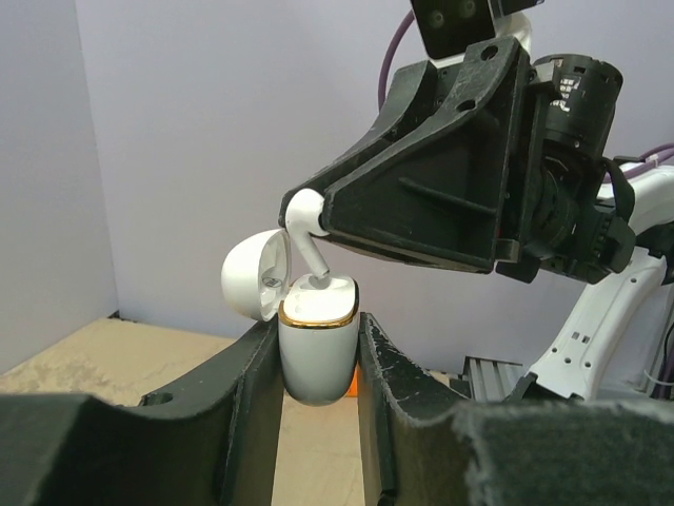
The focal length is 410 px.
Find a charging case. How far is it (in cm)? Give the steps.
Pixel: (319, 320)
Endpoints: (253, 236), (351, 380)
Size in pixels = sqrt((351 - 253)^2 + (380 - 236)^2) = 174 px
Real size ≈ 4.9 cm
Distance = focal length * real size / size in pixels = 410 * 4.9 / 174 = 11.5 cm
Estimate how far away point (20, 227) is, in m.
0.651
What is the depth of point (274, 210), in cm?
73.9
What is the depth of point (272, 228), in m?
0.751
